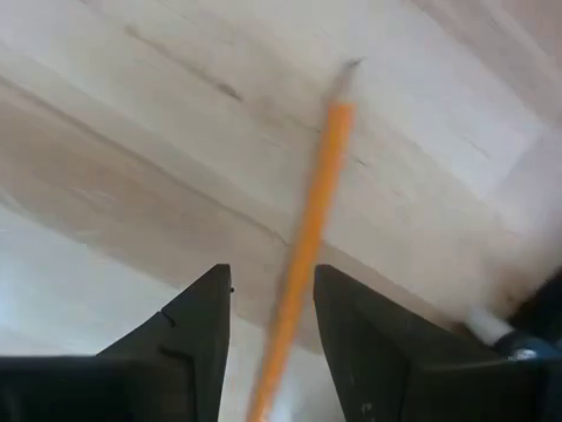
(1) If I nudge the small white fitting located at (489, 322) horizontally to increase its separation from the gripper, does it move right or left?
Solution: right
(2) If the arm slides the small white fitting located at (489, 322) to the right in the image, does that move it toward or away from the orange pencil located at (307, 253)?
Solution: away from
